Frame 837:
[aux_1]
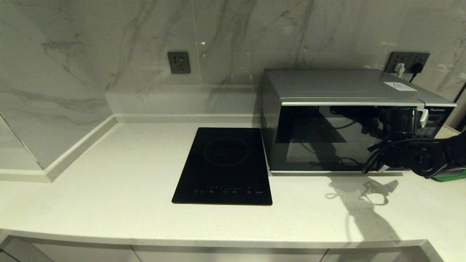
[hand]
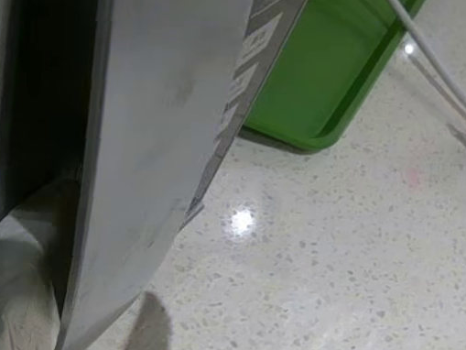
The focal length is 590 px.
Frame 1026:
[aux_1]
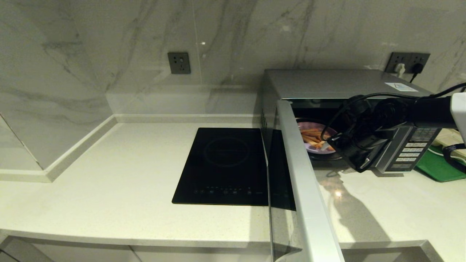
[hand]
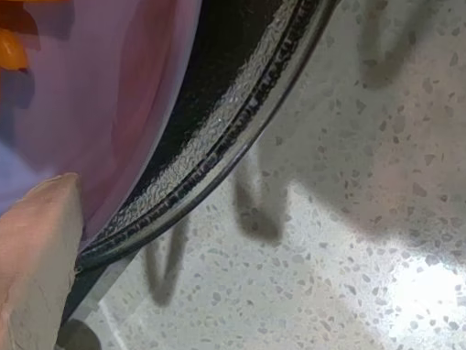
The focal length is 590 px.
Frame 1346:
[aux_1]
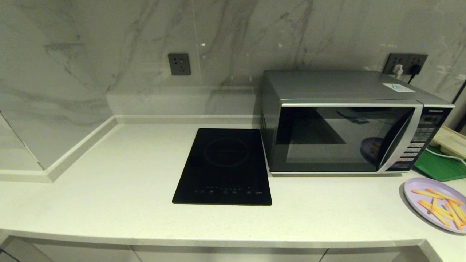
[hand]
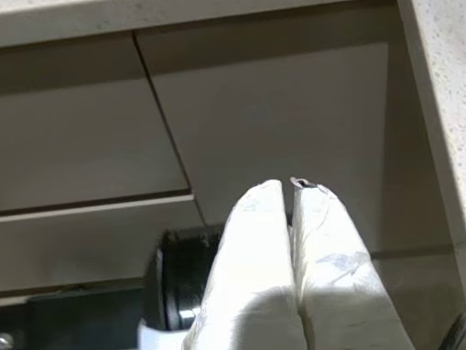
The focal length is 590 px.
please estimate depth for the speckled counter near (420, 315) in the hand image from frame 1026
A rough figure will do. The camera sees the speckled counter near (420, 315) in the hand image from frame 1026 at a depth of 8 inches.
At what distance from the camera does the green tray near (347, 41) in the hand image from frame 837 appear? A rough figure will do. The green tray near (347, 41) in the hand image from frame 837 has a depth from the camera of 16 inches.
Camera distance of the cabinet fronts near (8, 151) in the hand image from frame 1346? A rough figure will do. The photo places the cabinet fronts near (8, 151) in the hand image from frame 1346 at a depth of 27 inches.
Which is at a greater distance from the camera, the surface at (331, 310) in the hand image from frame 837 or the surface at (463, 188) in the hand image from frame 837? Seen from the camera, of the surface at (331, 310) in the hand image from frame 837 and the surface at (463, 188) in the hand image from frame 837 the further one is the surface at (463, 188) in the hand image from frame 837.
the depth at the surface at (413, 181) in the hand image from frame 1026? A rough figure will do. The surface at (413, 181) in the hand image from frame 1026 lies at roughly 7 inches from the camera.
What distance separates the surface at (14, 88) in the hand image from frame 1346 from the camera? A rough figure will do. The distance from the camera to the surface at (14, 88) in the hand image from frame 1346 is 23 inches.
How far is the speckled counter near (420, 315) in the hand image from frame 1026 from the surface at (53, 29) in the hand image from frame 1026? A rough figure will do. In the real scene, the speckled counter near (420, 315) in the hand image from frame 1026 and the surface at (53, 29) in the hand image from frame 1026 are separated by 6 inches, point to point.
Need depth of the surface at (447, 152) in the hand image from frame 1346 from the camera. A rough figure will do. The surface at (447, 152) in the hand image from frame 1346 is at a depth of 15 inches.
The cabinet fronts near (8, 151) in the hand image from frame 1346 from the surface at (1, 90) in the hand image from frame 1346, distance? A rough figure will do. The estimated distance from the surface at (1, 90) in the hand image from frame 1346 to the cabinet fronts near (8, 151) in the hand image from frame 1346 is 5 inches.
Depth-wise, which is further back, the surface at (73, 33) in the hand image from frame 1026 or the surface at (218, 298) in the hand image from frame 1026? In terms of distance to the camera, between the surface at (73, 33) in the hand image from frame 1026 and the surface at (218, 298) in the hand image from frame 1026 the larger belongs to the surface at (218, 298) in the hand image from frame 1026.
